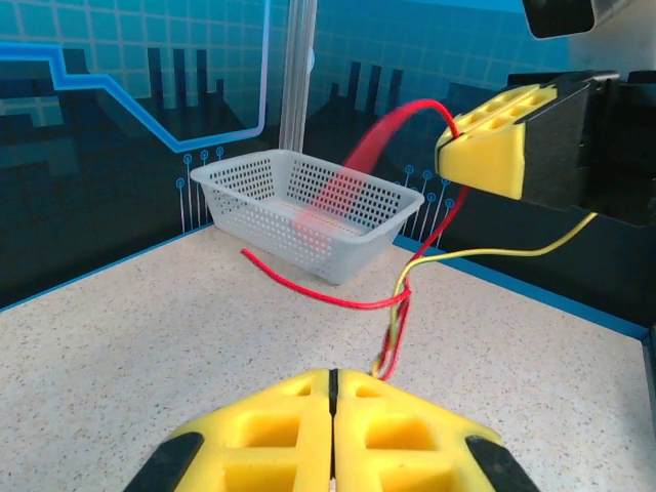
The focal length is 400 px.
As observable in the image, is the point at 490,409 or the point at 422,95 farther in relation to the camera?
the point at 422,95

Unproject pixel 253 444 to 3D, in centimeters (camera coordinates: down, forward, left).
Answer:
(3.7, 7.3, 1.4)

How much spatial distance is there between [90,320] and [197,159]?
1.062 feet

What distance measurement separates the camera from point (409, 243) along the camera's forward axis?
0.786 m

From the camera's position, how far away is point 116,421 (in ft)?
1.226

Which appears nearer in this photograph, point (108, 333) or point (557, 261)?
point (108, 333)

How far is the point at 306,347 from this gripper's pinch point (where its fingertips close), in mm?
411

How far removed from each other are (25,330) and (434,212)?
654mm

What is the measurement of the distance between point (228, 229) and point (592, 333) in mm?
604

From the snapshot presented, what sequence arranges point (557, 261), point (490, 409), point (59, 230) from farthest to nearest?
point (557, 261)
point (59, 230)
point (490, 409)

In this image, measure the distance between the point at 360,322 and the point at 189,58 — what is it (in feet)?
1.549

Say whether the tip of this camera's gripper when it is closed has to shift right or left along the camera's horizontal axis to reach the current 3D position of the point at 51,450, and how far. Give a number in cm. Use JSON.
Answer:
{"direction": "left", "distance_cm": 24.1}

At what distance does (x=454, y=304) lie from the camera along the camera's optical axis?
611 millimetres

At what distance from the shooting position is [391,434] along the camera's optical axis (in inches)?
2.83

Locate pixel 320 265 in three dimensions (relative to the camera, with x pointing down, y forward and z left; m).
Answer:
(0.031, 0.608, 0.012)

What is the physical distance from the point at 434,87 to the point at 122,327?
60.7cm

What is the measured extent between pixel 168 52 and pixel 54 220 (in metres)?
0.285

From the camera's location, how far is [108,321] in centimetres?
48.9

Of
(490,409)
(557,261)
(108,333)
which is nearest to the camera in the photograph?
(490,409)

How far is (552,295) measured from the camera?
0.686m

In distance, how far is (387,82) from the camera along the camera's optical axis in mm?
726

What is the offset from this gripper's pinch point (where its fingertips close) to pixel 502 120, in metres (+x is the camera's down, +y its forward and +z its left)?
(-0.093, 0.094, -0.081)

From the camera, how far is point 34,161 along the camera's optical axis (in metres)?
0.479

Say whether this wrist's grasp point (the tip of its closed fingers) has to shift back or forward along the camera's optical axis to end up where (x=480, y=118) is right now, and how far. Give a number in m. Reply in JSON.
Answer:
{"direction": "forward", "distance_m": 0.105}

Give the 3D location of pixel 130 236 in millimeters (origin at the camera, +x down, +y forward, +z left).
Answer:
(-15, 632, 314)

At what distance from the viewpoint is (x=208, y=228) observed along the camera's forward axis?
729mm

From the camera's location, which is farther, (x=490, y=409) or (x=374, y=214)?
(x=374, y=214)
